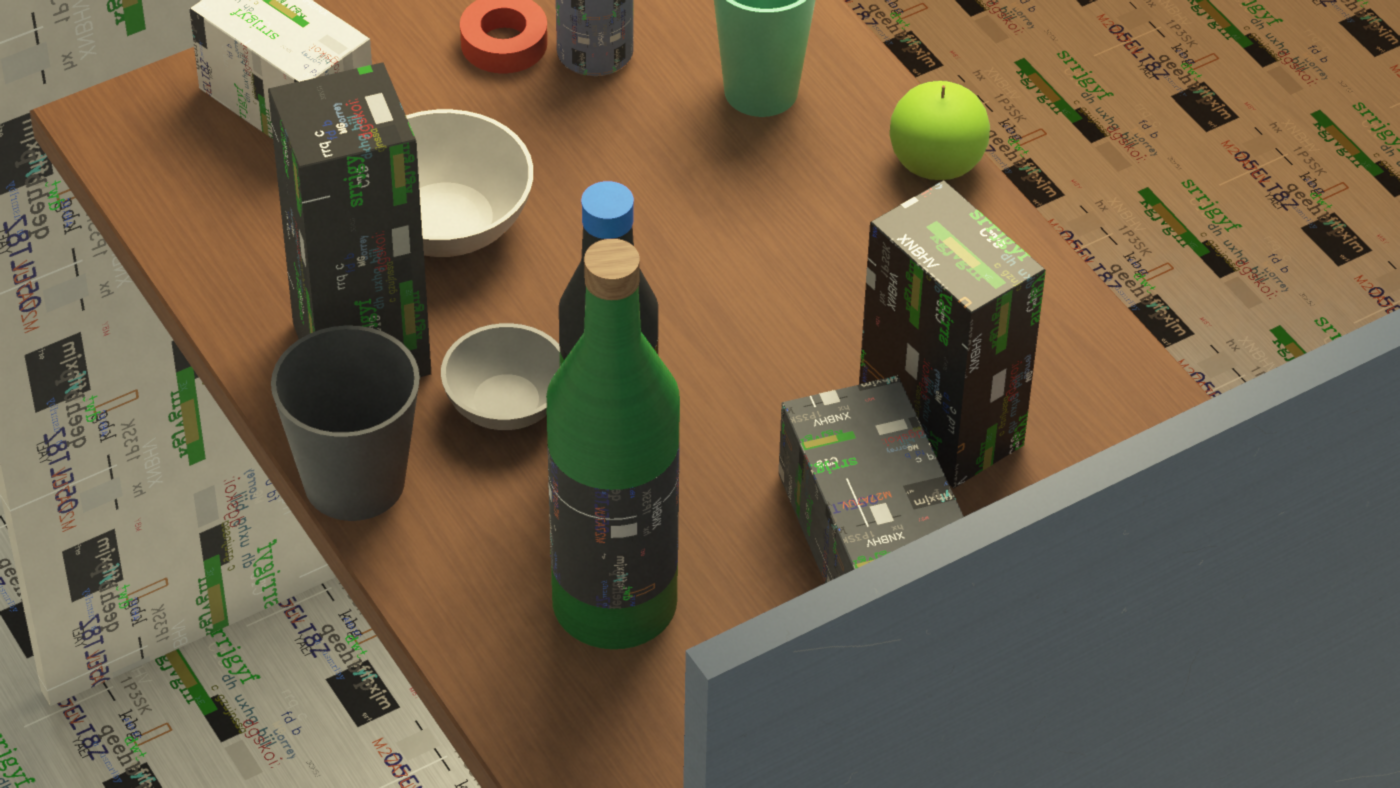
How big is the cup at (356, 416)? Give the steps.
Real size ~ 11.7 cm
Edges: (327, 328), (388, 508)
Size in pixels = sqrt((388 - 327)**2 + (508 - 328)**2) = 190 px
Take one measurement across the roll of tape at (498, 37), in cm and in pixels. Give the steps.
Real size ~ 5.8 cm
Edges: (461, 37), (546, 37)
Size in pixels = 546 - 461 = 85 px
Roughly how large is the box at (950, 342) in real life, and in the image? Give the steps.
Real size ~ 17.8 cm
Edges: (942, 470), (961, 196)
Size in pixels = sqrt((961 - 942)**2 + (470 - 196)**2) = 275 px
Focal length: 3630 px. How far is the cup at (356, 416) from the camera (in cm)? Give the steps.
Distance = focal length * real size / size in pixels = 3630 * 11.7 / 190 = 223.5 cm
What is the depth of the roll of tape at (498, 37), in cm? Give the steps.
Distance = focal length * real size / size in pixels = 3630 * 5.8 / 85 = 247.7 cm
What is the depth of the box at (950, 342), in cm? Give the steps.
Distance = focal length * real size / size in pixels = 3630 * 17.8 / 275 = 235.0 cm
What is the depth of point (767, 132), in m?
2.465
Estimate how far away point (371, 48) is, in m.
2.515
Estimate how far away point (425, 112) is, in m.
2.409
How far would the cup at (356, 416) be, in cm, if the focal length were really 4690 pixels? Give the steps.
Distance = focal length * real size / size in pixels = 4690 * 11.7 / 190 = 288.8 cm
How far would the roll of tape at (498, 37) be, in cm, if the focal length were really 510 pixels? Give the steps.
Distance = focal length * real size / size in pixels = 510 * 5.8 / 85 = 34.8 cm
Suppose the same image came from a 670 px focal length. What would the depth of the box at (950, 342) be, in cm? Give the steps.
Distance = focal length * real size / size in pixels = 670 * 17.8 / 275 = 43.4 cm
